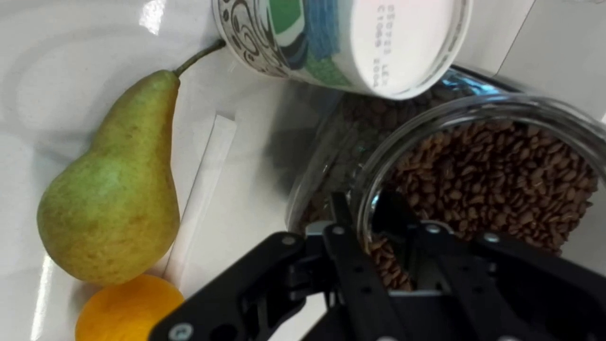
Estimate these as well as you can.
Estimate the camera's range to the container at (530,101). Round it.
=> roughly 6 inches
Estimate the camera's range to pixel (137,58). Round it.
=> roughly 7 inches
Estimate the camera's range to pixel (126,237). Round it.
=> roughly 6 inches
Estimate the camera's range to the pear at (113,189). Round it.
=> roughly 6 inches
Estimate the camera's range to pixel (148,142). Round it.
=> roughly 7 inches
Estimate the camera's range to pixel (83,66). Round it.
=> roughly 7 inches
